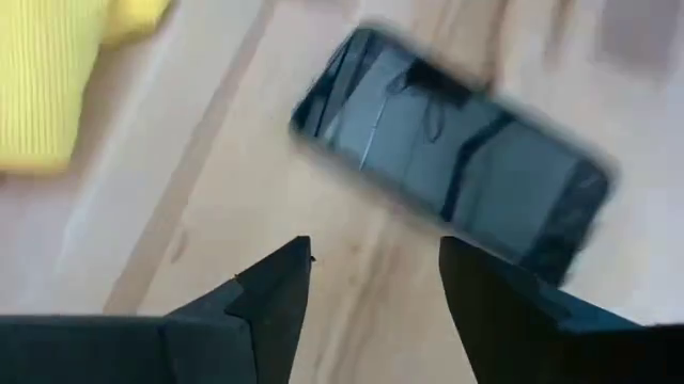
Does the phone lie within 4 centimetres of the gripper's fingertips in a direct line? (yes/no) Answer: No.
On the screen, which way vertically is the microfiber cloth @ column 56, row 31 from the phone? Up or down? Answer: up
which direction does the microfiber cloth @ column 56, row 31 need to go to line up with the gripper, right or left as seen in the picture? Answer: right
